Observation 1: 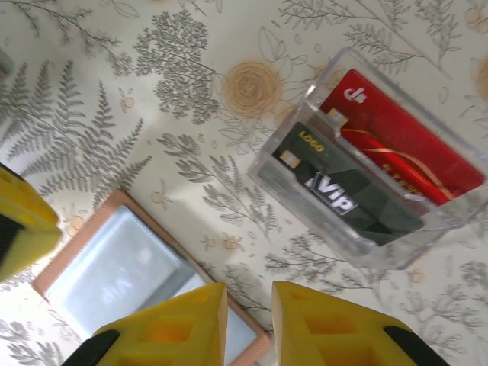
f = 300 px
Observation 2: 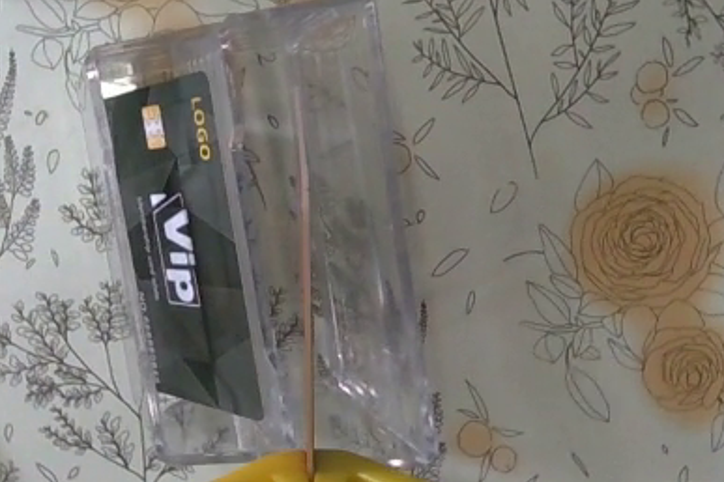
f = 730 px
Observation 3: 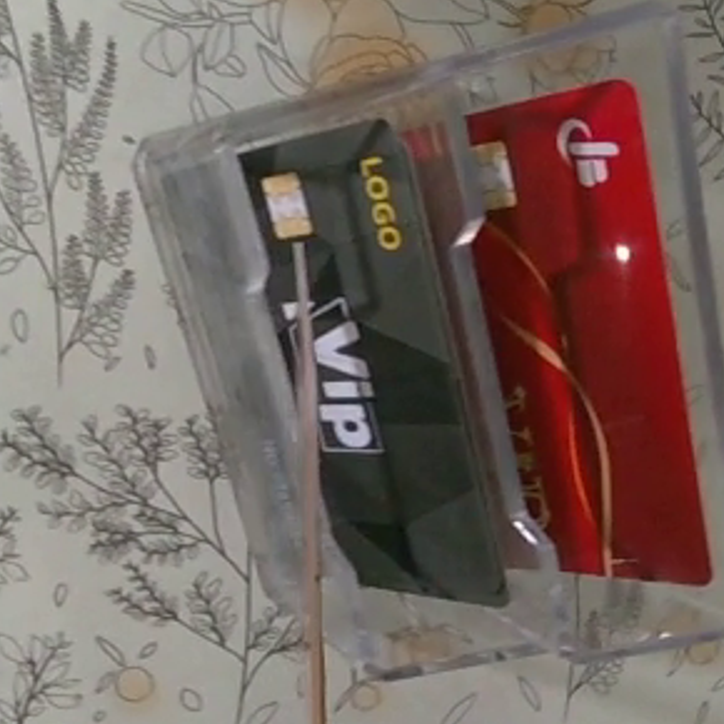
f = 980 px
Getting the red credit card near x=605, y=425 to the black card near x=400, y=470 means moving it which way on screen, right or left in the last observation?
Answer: left
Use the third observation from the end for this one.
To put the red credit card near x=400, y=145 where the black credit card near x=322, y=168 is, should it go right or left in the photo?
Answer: left
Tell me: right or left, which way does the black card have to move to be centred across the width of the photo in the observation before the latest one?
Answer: right
